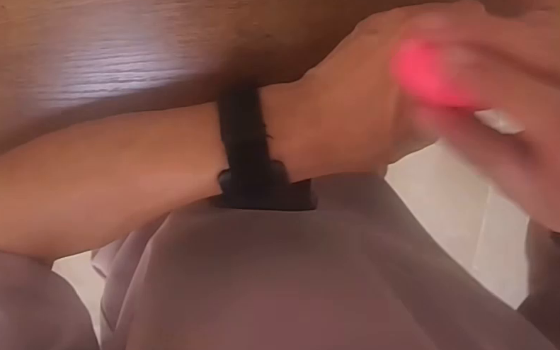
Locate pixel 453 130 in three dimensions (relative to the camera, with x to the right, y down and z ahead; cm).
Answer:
(6.4, -1.4, 15.1)

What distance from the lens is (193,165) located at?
220mm

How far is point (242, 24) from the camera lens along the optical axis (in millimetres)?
248

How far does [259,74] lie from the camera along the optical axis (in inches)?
10.59

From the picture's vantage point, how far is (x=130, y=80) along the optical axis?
25.1cm

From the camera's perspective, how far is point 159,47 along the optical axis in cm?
24.4

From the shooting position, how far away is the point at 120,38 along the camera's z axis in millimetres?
237

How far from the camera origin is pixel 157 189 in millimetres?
221

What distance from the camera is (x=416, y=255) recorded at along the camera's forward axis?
1.069 feet

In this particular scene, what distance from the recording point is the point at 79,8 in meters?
0.225
